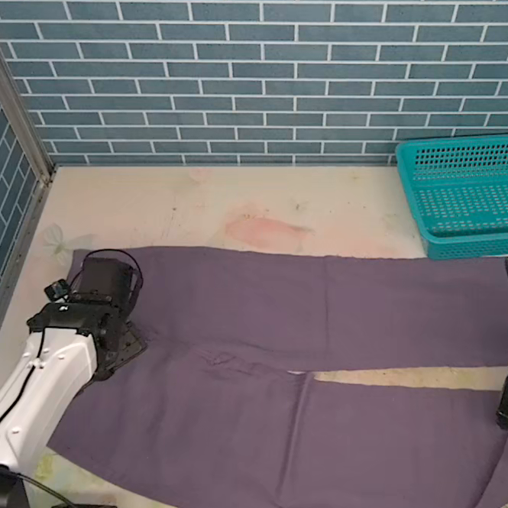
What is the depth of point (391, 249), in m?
1.10
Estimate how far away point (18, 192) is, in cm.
118.3
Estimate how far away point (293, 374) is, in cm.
92.9
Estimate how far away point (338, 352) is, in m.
0.94
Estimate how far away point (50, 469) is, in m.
0.84
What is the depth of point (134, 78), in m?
1.09
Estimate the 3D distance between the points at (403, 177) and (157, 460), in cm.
65.6
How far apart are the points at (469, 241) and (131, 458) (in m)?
0.67
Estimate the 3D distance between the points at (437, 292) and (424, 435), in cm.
26.2
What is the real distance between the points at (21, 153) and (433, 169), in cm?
87.6
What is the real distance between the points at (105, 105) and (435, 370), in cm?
80.5
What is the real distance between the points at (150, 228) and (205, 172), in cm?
19.1
